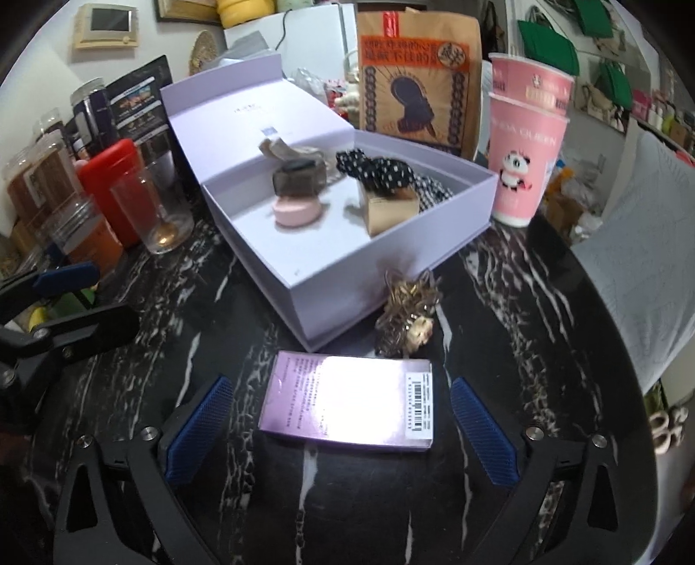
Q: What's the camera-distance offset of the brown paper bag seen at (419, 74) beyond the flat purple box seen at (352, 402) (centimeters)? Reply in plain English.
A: by 9.8 centimeters
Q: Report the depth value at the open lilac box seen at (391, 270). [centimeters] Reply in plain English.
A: Approximately 17.3 centimeters.
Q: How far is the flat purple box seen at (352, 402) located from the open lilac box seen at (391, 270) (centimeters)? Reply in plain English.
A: 8.8 centimeters or so.
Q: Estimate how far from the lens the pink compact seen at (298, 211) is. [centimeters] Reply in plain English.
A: 24.7 centimeters or so.
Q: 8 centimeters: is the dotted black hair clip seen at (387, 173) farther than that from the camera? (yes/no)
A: yes
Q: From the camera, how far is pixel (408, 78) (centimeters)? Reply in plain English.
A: 23.9 centimeters, roughly.
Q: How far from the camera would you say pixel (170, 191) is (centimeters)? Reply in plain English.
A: 23.8 centimeters, roughly.
